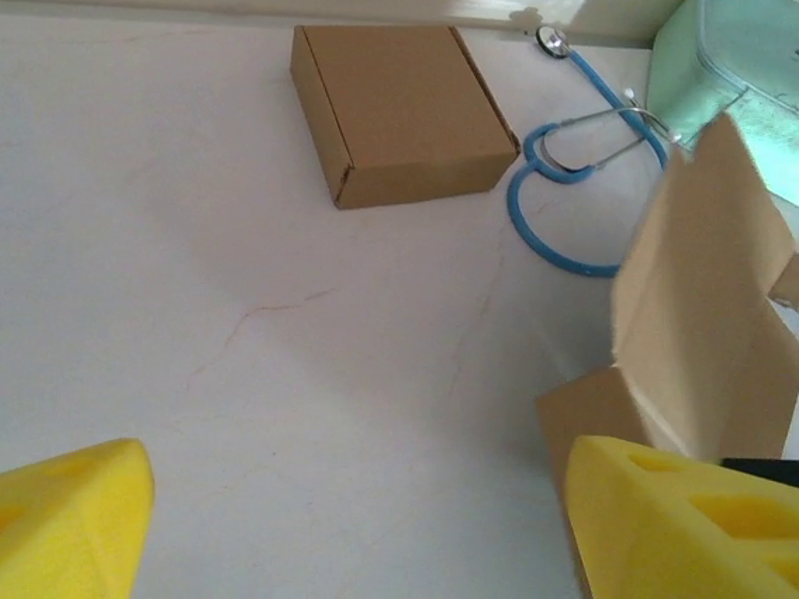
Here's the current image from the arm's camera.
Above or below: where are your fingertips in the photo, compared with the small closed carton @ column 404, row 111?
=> Below.
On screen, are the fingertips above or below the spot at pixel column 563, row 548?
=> Above.
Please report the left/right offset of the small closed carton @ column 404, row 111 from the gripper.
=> 1.6 in right.
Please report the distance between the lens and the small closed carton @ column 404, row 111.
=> About 17.5 in.
